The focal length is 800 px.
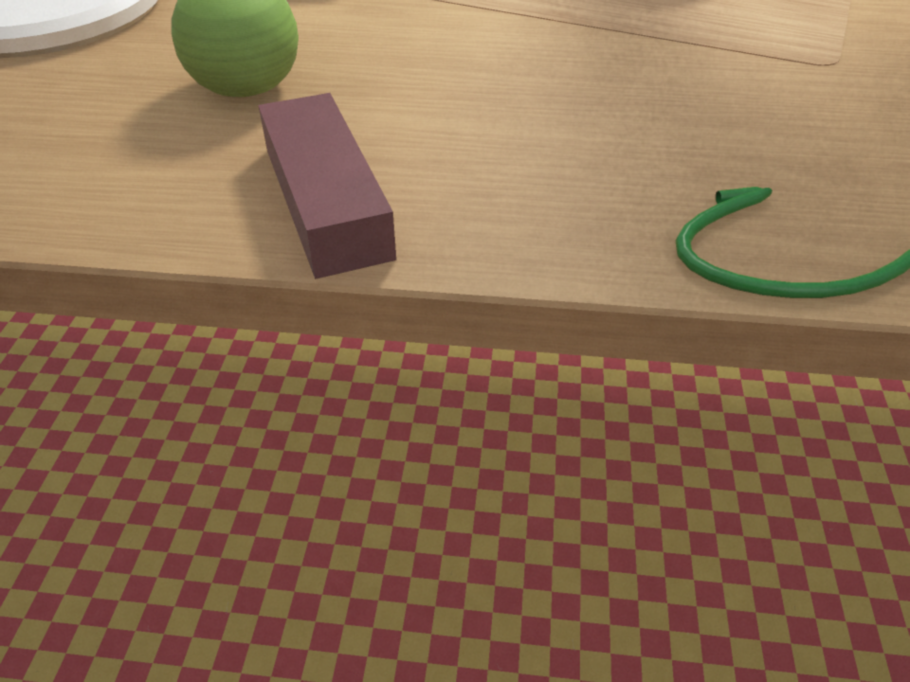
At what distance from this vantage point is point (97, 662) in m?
0.862

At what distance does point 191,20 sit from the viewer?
1.262ft

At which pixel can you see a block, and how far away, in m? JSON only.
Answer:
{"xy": [328, 186], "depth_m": 0.324}

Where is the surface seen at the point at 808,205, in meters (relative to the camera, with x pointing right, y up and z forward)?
(0.157, 0.060, 0.355)

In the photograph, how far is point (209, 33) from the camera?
38.4 centimetres

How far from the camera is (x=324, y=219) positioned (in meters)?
0.308

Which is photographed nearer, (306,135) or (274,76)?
(306,135)

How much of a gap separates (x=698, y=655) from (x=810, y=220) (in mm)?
660

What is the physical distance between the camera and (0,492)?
101.8cm

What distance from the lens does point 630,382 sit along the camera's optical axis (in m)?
1.147

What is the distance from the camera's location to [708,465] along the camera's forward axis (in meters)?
1.043

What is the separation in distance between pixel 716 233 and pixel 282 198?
0.191m

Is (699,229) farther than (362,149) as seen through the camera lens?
No

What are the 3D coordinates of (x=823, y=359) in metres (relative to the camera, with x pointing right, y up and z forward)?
(0.145, -0.007, 0.314)

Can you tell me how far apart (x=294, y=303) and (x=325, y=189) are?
1.88 inches

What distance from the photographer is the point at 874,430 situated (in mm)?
1083

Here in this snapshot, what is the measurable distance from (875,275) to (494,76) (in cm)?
22.8

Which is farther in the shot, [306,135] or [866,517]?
[866,517]
